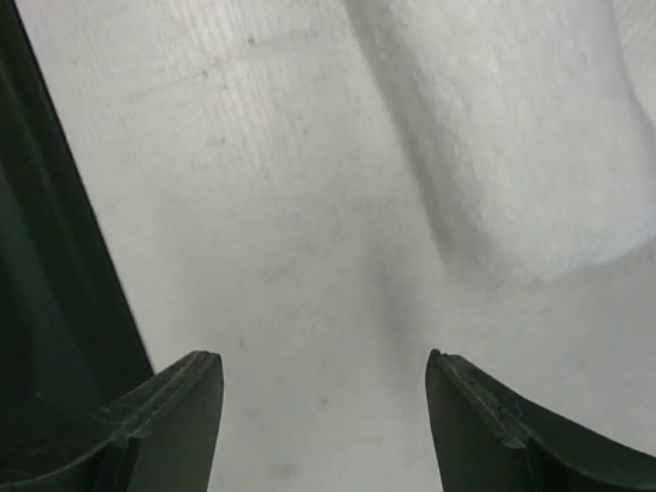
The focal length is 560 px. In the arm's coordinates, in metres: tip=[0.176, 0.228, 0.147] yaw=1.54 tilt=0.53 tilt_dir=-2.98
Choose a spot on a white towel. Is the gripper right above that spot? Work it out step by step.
White towel: pixel (492, 46)
Going straight down, the gripper lands at: (349, 225)
Offset right in the image: about 0.053 m
Offset up in the image: about 0.081 m
Image right, in the arm's axes = (cos(yaw), sin(yaw)) = (cos(1.54), sin(1.54)) = (0.031, 1.000)
Image up, in the arm's axes = (-sin(yaw), cos(yaw)) = (-1.000, 0.031)
Move = offset right * image right + offset up * image up = 0.053 * (0.031, 1.000) + 0.081 * (-1.000, 0.031) = (-0.079, 0.056) m
New position = tip + move = (0.176, 0.228) + (-0.079, 0.056) = (0.097, 0.284) m
Length of the move = sqrt((-0.079)^2 + 0.056^2) = 0.097 m
Lined up (within 0.02 m)? 0.097 >= 0.02, so no
